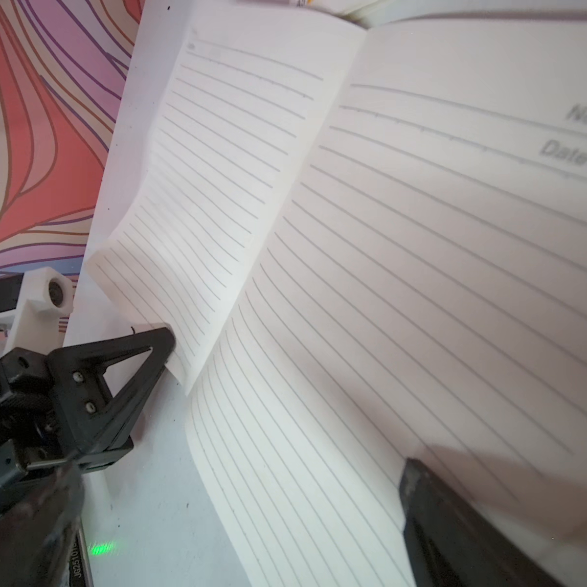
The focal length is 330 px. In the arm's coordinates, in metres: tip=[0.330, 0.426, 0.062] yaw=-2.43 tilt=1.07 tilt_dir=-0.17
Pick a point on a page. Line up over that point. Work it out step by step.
Page: at (480, 316)
Spot straight below the gripper: (340, 461)
Error right in the picture ≈ 0.053 m
Error up in the picture ≈ 0.043 m
Picture right, in the arm's axes = (cos(yaw), sin(yaw)) = (cos(-2.43), sin(-2.43)) = (-0.757, -0.653)
Picture up, in the arm's axes = (-sin(yaw), cos(yaw)) = (0.653, -0.757)
Move = error right × picture right + error up × picture up = 0.053 × (-0.757, -0.653) + 0.043 × (0.653, -0.757) = (-0.012, -0.067) m
Target = tip + move = (0.330, 0.426) + (-0.012, -0.067) = (0.318, 0.359) m
Length of the move = √((-0.012)² + (-0.067)²) = 0.068 m
Lined up to begin with (within 0.02 m)? 0.068 ≥ 0.02, so no
